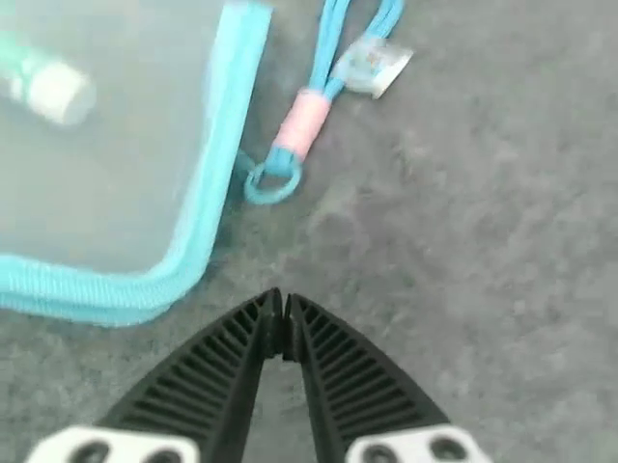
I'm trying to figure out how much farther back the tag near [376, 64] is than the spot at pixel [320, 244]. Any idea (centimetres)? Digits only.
2.9

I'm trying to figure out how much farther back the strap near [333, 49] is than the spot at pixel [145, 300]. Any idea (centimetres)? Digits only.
4.9

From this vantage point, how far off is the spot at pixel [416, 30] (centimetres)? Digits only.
21.8

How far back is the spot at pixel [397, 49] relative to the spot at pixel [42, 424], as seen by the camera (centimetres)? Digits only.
7.7

